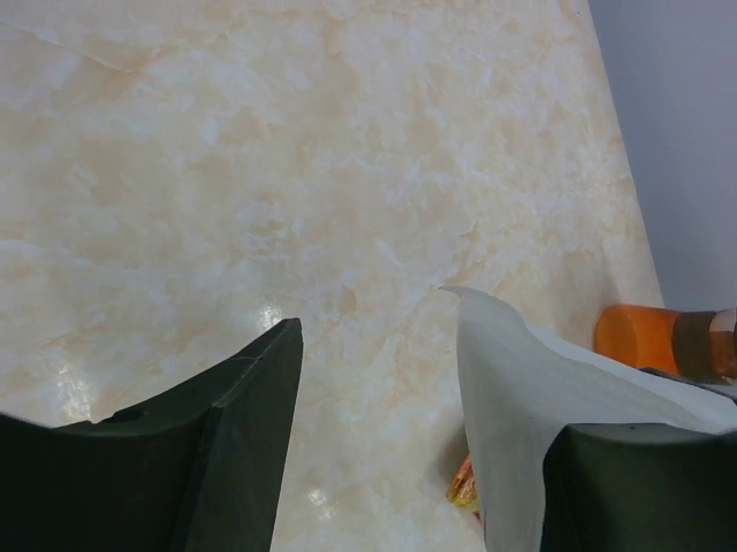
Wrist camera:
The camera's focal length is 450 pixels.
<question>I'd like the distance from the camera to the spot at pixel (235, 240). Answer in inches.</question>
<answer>12</answer>
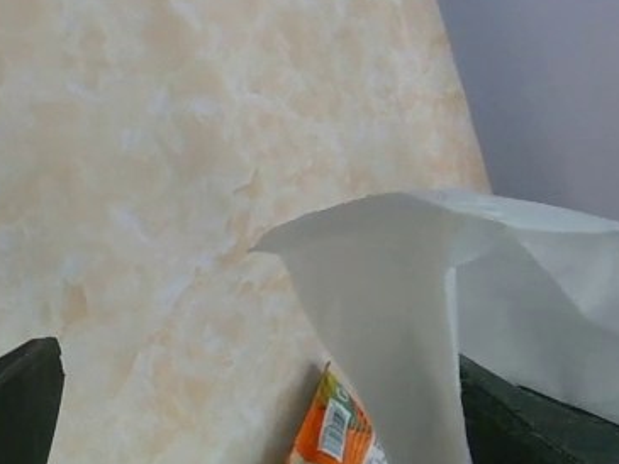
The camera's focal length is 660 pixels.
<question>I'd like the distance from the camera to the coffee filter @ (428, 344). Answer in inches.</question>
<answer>5</answer>
